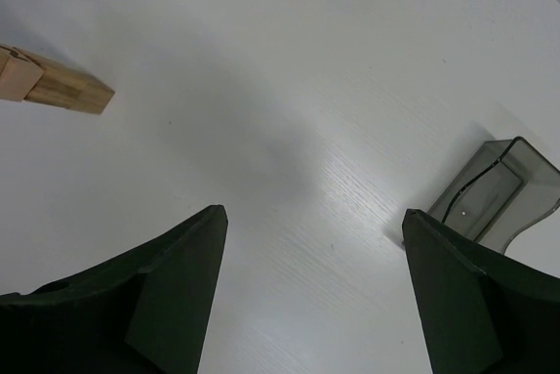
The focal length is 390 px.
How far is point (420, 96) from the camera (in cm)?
42.6
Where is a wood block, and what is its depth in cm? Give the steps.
Pixel: (20, 73)
Edges: (21, 54), (21, 100)
Span in pixels = 100 - 54 = 46 px
Real span ≈ 3.3 cm
Distance = focal length × real span / span in pixels = 390 × 3.3 / 46 = 28.0 cm
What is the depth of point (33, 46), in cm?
39.0
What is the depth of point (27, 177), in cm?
39.5
